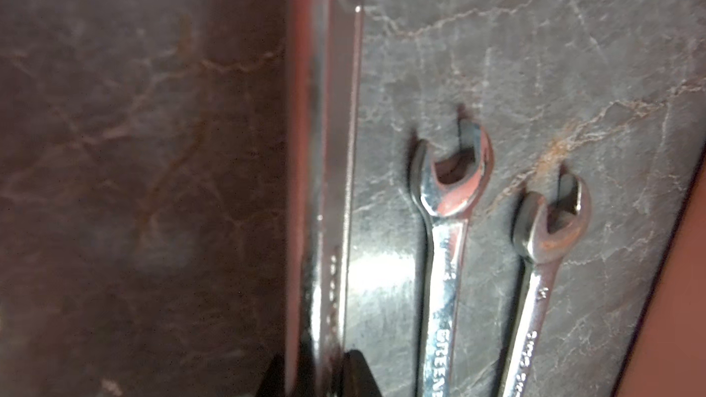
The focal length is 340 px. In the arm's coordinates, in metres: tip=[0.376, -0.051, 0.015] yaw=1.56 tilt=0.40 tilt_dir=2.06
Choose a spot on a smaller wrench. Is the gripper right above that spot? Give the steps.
Smaller wrench: at (547, 233)
Where the gripper would land: (317, 367)
Error right in the picture ≈ 0.082 m
Error up in the picture ≈ 0.026 m
Picture right, in the arm's axes = (cos(yaw), sin(yaw)) = (cos(1.56), sin(1.56)) = (0.011, 1.000)
Picture up, in the arm's axes = (-sin(yaw), cos(yaw)) = (-1.000, 0.011)
Move = error right × picture right + error up × picture up = 0.082 × (0.011, 1.000) + 0.026 × (-1.000, 0.011) = (-0.025, 0.082) m
Target = tip + move = (0.376, -0.051) + (-0.025, 0.082) = (0.351, 0.031) m
Distance to move = √((-0.025)² + 0.082²) = 0.086 m
Lined up (within 0.02 m)? 0.086 ≥ 0.02, so no
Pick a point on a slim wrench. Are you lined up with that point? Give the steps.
Slim wrench: at (446, 202)
Where the gripper would land: (317, 367)
Error right in the picture ≈ 0.038 m
Error up in the picture ≈ 0.042 m
Picture right, in the arm's axes = (cos(yaw), sin(yaw)) = (cos(1.56), sin(1.56)) = (0.011, 1.000)
Picture up, in the arm's axes = (-sin(yaw), cos(yaw)) = (-1.000, 0.011)
Move = error right × picture right + error up × picture up = 0.038 × (0.011, 1.000) + 0.042 × (-1.000, 0.011) = (-0.042, 0.038) m
Target = tip + move = (0.376, -0.051) + (-0.042, 0.038) = (0.334, -0.013) m
Distance to move = √((-0.042)² + 0.038²) = 0.057 m
Lined up (within 0.02 m)? 0.057 ≥ 0.02, so no
